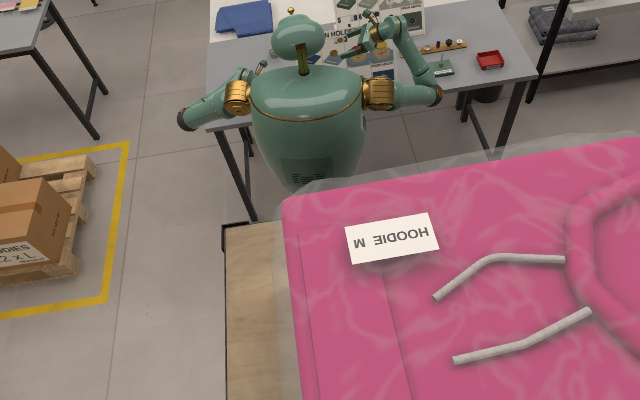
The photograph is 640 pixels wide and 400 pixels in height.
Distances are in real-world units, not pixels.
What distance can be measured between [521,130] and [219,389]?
232.2cm

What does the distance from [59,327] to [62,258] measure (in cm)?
37.0

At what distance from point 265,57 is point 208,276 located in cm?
121.7

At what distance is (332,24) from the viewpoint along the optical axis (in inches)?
94.01

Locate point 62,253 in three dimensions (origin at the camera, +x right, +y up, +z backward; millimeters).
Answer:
(-1436, -298, -2624)

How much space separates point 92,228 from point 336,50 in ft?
6.215

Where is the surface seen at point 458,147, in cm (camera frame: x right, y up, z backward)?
(86.6, 32.8, -294.1)

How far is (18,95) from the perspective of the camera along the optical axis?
3.658 meters

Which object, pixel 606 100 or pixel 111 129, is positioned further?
pixel 111 129

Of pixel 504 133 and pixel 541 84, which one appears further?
pixel 541 84

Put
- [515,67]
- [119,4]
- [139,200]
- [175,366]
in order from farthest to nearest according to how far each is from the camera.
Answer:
[119,4] → [139,200] → [175,366] → [515,67]

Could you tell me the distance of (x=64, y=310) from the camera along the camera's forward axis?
8.486 feet

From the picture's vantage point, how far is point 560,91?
311.6cm

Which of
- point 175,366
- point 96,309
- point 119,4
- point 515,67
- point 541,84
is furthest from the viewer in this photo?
point 119,4

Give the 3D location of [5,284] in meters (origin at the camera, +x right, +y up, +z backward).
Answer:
(-1.799, -0.483, -2.691)

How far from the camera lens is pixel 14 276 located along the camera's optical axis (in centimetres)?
271.5

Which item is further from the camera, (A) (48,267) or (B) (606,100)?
(B) (606,100)

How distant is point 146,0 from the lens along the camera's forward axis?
13.851 ft

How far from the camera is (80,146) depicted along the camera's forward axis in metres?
3.280

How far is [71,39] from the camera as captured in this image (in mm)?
3143

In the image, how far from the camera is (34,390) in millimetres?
2356

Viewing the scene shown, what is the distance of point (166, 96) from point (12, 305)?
66.99 inches

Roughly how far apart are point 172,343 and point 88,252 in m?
0.829
